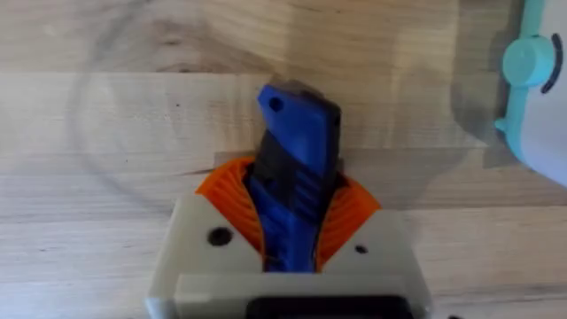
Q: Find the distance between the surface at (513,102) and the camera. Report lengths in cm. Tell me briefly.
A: Approximately 18 cm.
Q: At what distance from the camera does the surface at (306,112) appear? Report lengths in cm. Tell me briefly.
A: Approximately 17 cm.
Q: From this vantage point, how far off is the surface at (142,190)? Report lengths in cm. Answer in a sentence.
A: It's roughly 20 cm from the lens.
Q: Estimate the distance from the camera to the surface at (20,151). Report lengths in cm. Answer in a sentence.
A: It's about 18 cm away.
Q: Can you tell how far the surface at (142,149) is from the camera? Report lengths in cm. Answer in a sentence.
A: It's roughly 19 cm from the lens.
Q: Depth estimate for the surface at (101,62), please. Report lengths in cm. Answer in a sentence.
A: The surface at (101,62) sits about 17 cm away.
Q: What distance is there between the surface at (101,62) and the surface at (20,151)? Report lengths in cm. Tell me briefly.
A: About 7 cm, straight-line.
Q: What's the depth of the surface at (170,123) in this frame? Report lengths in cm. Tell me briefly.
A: 18 cm from the camera.
